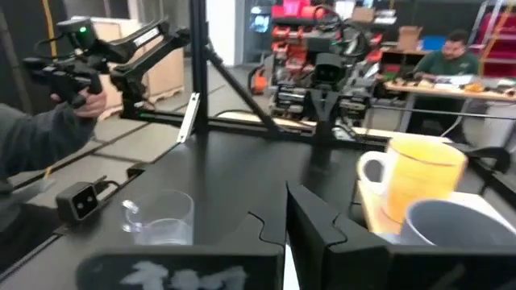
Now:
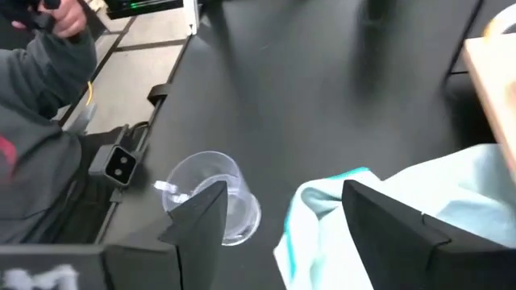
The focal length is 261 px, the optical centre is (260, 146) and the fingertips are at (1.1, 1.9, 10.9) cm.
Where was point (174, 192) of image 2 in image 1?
[135, 213]
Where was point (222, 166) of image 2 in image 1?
[180, 209]
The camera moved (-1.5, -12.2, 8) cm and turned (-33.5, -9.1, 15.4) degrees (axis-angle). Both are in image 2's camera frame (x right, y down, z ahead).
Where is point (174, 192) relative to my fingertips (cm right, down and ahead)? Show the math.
Same point in image 1: (135, 213)
Lens distortion: small
With the camera's turn undone = (135, 213) rotated by (33.5, 9.1, -15.4) degrees = (184, 82)
Disparity in y = 82 - 192 = -110 px
Pixels from centre = 82 - 146 = -64 px
Depth = (focal length * move down - pixels from centre * move ahead) / disparity = (261 * (-12.2) - (-64) * 8) / (-110) = (-3184.2 - (-512)) / (-110) = -2672.2 / (-110) = 24.3 cm
Right of the camera = (x - centre x) * depth / focal length = (174 - 260) * 24.3 / 261 = -8.0 cm
Down from the camera = (y - centre y) * depth / focal length = (192 - 146) * 24.3 / 261 = 4.3 cm
Offset = (right, down, depth) - fingertips = (-8.0, 4.3, 24.3) - (1.1, 1.9, 10.9) = (-9.1, 2.4, 13.4) cm
If I closed now, would that point be between the fingertips? no
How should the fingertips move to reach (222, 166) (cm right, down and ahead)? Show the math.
Same point in image 1: (180, 209)
Lens distortion: small
With the camera's turn undone = (180, 209) rotated by (33.5, 9.1, -15.4) degrees = (222, 67)
Disparity in y = 67 - 166 = -99 px
Pixels from centre = 67 - 146 = -79 px
Depth = (focal length * move down - pixels from centre * move ahead) / disparity = (261 * (-12.2) - (-79) * 8) / (-99) = (-3184.2 - (-632)) / (-99) = -2552.2 / (-99) = 25.8 cm
Right of the camera = (x - centre x) * depth / focal length = (222 - 260) * 25.8 / 261 = -3.8 cm
Down from the camera = (y - centre y) * depth / focal length = (166 - 146) * 25.8 / 261 = 2.0 cm
Offset = (right, down, depth) - fingertips = (-3.8, 2.0, 25.8) - (1.1, 1.9, 10.9) = (-4.9, 0.1, 14.9) cm
If I closed now, would that point be between the fingertips? no
